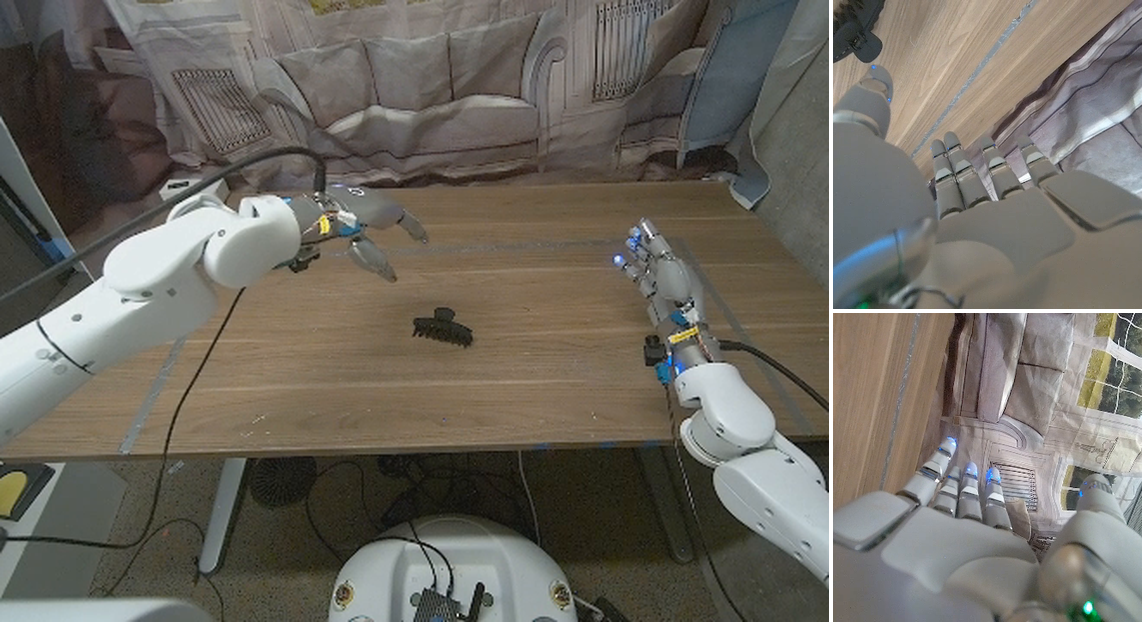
Please verify whether the lens is less than 410 millimetres from the clip at (849, 29). Answer in JSON. -> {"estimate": true}
whether the point at (1114, 173) is farther from the viewer than the point at (965, 125)
Answer in JSON. -> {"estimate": false}
what's the real distance the point at (987, 110) to the clip at (849, 29)
(in millimetres) Answer in JSON. -> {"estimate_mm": 441}
